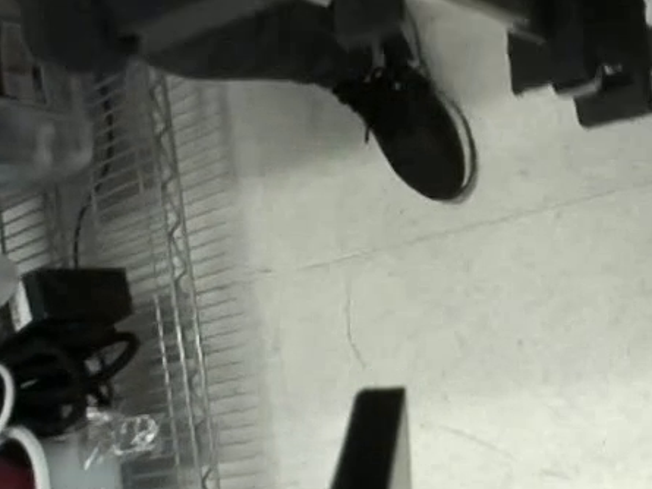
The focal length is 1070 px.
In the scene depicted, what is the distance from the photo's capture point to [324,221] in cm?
132.4

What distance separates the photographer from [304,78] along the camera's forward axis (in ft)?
3.606

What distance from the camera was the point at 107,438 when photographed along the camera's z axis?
1.298 metres

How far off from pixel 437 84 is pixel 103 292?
479 mm

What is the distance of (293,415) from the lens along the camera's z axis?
133.3 cm

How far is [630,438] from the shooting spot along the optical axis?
1031 mm

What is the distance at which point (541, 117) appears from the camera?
1.138 metres

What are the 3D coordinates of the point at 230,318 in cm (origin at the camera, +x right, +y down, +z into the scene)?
(-11.8, 9.6, 141.5)

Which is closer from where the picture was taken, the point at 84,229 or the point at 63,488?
the point at 63,488

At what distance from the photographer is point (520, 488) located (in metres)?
1.108

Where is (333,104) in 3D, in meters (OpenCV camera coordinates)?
(0.012, -0.167, 1.318)

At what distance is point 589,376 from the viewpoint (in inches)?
42.11

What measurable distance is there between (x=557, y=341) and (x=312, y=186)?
390 millimetres

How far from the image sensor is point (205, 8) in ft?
1.026

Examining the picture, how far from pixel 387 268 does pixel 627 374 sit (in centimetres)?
32.7

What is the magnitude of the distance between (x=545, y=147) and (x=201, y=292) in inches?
21.19

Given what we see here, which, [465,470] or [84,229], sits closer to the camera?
[465,470]

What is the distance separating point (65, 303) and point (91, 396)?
11.2cm

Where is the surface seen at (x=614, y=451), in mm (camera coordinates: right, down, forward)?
(288, 208, 1041)

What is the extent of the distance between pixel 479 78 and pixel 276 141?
0.305m
